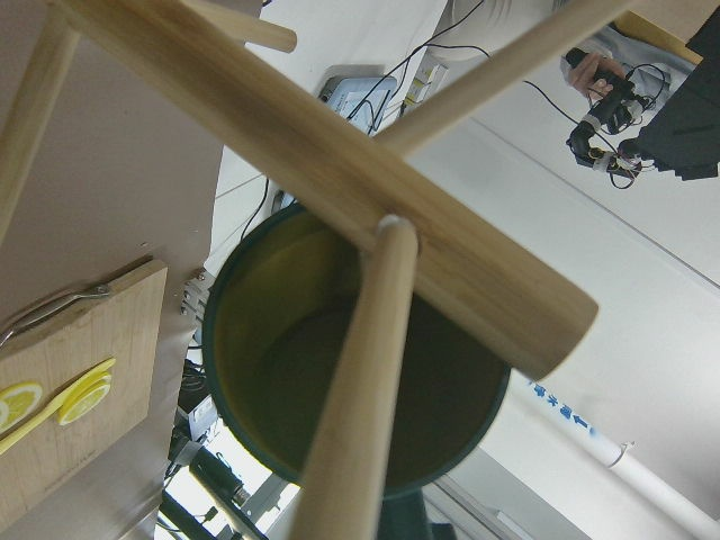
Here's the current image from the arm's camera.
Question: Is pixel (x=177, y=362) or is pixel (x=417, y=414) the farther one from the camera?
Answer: pixel (x=177, y=362)

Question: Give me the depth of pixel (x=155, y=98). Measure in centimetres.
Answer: about 38.3 cm

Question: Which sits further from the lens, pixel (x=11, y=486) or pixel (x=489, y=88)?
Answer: pixel (x=11, y=486)

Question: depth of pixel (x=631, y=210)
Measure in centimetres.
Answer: about 224.0 cm

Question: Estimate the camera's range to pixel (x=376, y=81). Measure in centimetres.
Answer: about 89.0 cm

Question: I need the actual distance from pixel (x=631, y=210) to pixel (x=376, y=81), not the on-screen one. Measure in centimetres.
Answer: about 176.4 cm

